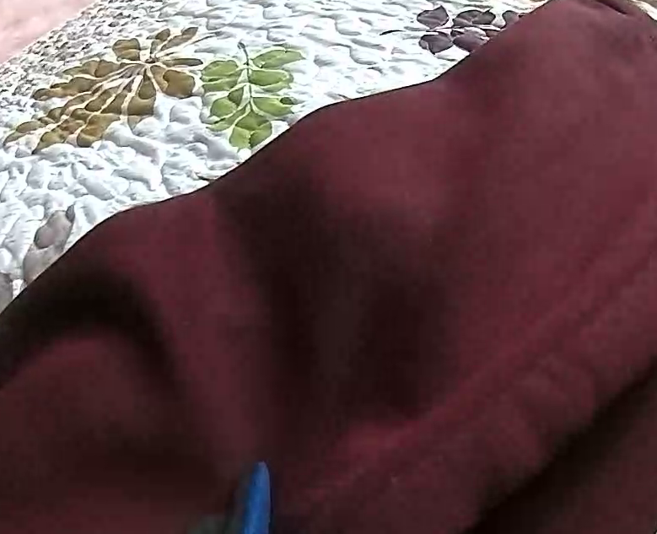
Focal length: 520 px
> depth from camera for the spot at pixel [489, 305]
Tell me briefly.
Roughly 11.9cm.
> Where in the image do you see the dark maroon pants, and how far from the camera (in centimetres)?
[395, 272], 12.7cm
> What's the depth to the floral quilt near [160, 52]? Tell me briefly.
I'd estimate 32.2cm.
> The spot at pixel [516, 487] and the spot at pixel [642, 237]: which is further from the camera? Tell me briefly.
The farther one is the spot at pixel [642, 237].
